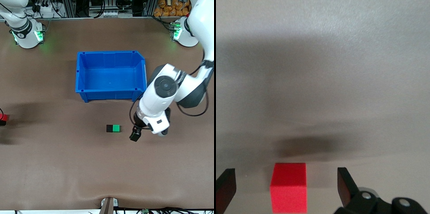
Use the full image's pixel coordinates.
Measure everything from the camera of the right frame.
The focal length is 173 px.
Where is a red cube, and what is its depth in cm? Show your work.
Location: (288, 189)
Endpoints: (269, 188), (306, 188)
Span in pixels = 306 − 269 = 37 px
True span ≈ 3.6 cm
Distance from the camera = focal length × true span ÷ span in pixels = 173 × 3.6 ÷ 37 = 16.8 cm
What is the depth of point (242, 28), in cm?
14.4
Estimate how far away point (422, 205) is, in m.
0.212
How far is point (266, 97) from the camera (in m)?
0.166
